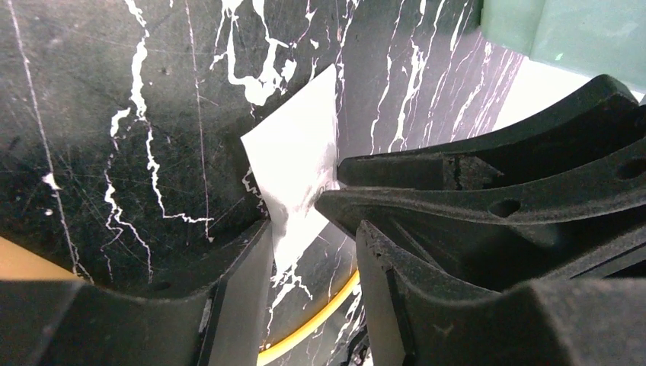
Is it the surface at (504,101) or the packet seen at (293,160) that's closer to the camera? The packet seen at (293,160)
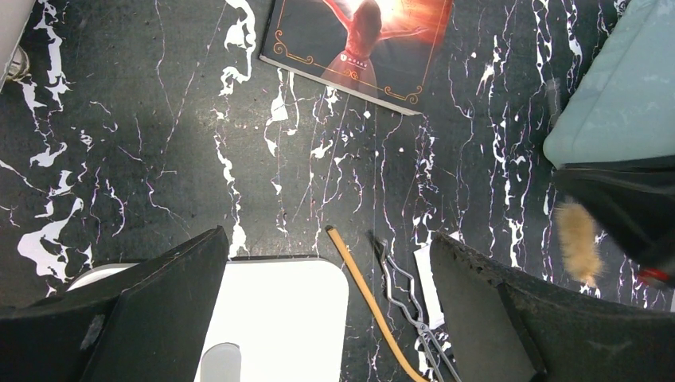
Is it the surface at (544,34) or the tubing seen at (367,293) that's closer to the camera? The tubing seen at (367,293)
